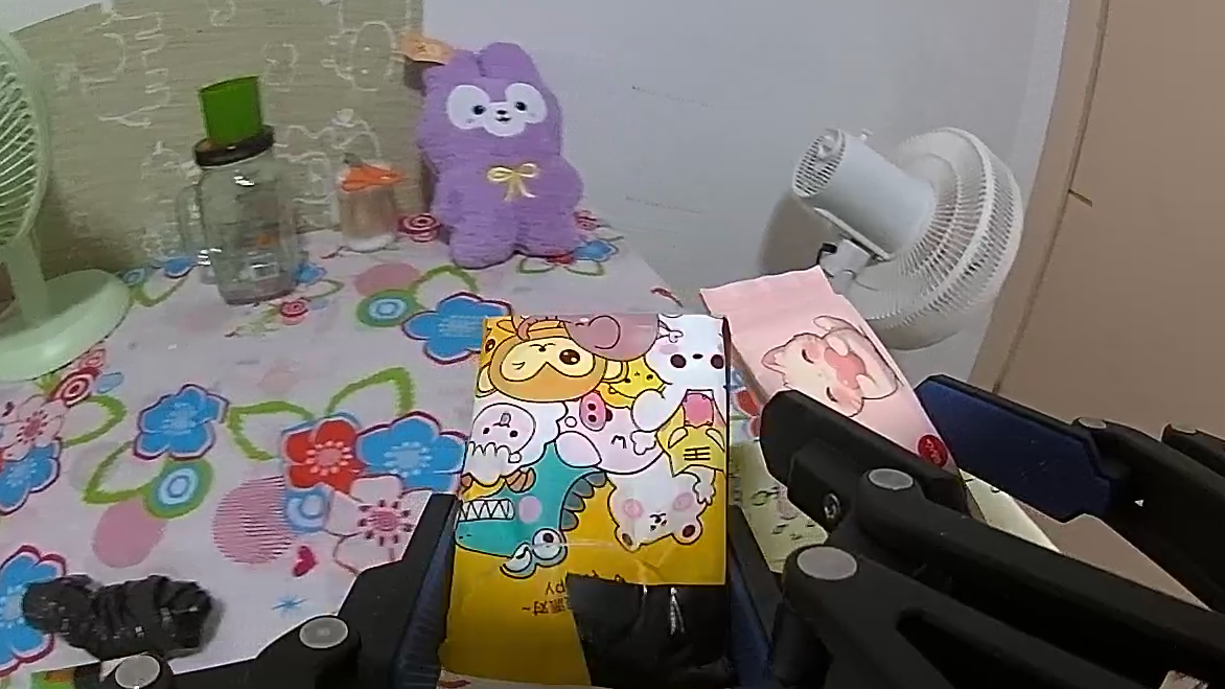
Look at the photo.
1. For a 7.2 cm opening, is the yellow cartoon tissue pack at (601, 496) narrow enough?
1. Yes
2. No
1
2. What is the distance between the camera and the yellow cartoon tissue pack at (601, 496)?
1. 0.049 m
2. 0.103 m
2
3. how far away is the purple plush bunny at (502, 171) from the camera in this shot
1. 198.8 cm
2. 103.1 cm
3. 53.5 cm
3
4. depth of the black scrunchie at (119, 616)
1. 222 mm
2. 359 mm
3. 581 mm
1
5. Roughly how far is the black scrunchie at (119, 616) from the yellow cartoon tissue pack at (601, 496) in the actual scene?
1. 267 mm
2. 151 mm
1
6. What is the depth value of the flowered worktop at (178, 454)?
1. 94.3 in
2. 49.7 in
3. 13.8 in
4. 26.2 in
3
